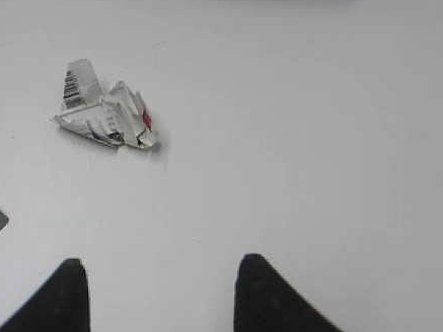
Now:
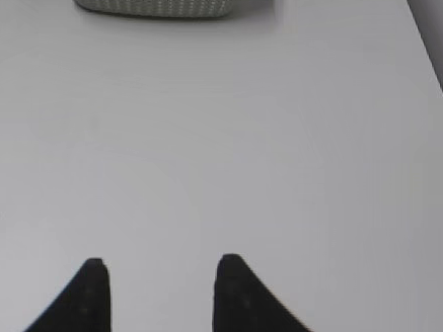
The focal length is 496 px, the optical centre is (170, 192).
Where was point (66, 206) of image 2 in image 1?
[87, 218]
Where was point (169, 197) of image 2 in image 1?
[206, 218]
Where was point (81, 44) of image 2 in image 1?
[120, 1]
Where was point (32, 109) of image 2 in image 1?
[57, 87]
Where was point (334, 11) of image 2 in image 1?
out of view
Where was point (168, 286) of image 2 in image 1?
[194, 330]
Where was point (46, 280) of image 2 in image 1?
hidden
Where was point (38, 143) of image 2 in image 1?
[60, 132]
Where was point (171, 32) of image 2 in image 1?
out of view
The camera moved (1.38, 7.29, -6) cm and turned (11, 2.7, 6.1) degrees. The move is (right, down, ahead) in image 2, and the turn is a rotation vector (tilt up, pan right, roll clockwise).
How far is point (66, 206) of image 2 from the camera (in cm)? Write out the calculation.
Match in image 1: (87, 218)
Lens distortion: small
Without the rotation = (87, 218) rotated by (-11, -2.7, -6.1) degrees = (68, 327)
Disparity in y = 327 - 206 = 121 px
Pixels from centre = 327 - 192 = 135 px
Depth = (focal length · move down - pixels from centre · move ahead) / disparity = (496 · 7.29 - 135 · (-6)) / 121 = (3615.84 - (-810)) / 121 = 4425.84 / 121 = 36.6 cm
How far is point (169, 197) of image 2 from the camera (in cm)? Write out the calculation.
Match in image 1: (206, 218)
Lens distortion: small
Without the rotation = (206, 218) rotated by (-11, -2.7, -6.1) degrees = (191, 312)
Disparity in y = 312 - 197 = 115 px
Pixels from centre = 312 - 192 = 120 px
Depth = (focal length · move down - pixels from centre · move ahead) / disparity = (496 · 7.29 - 120 · (-6)) / 115 = (3615.84 - (-720)) / 115 = 4335.84 / 115 = 37.7 cm
